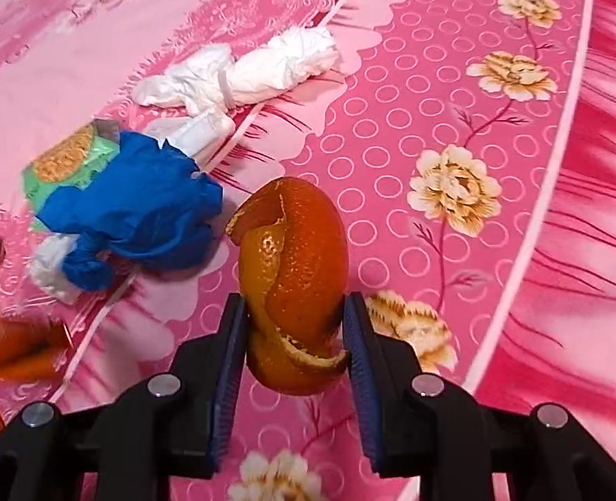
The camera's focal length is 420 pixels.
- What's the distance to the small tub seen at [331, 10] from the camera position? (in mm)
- small tub not found
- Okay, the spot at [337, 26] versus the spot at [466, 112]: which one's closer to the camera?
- the spot at [466, 112]
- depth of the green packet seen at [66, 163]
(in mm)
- 221 millimetres
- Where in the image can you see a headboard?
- headboard not found
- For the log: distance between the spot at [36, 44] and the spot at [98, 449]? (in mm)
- 535 millimetres
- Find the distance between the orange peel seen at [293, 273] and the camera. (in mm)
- 116 millimetres
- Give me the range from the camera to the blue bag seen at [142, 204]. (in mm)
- 194 millimetres
